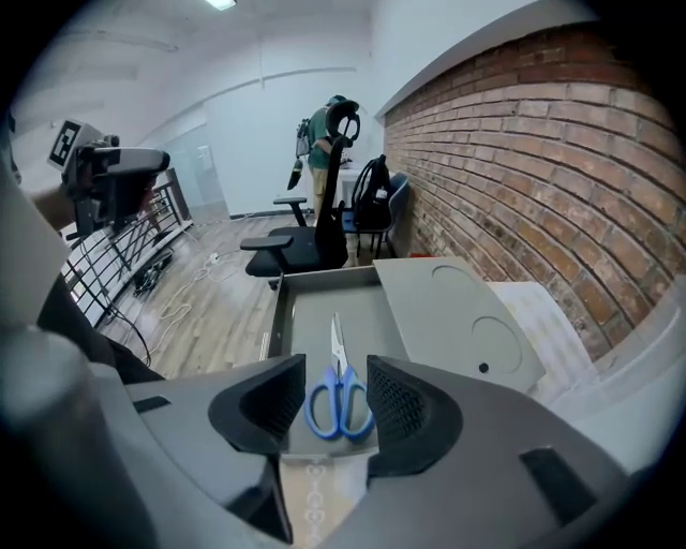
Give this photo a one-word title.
Scissors
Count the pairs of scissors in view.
One pair
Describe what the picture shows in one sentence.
A gripper's two dark jaws are on either side of a pair of blue-handled scissors at an open grey box, in a room with a brick wall, office chairs and a person standing in the background.
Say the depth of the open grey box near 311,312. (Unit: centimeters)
about 24.2cm
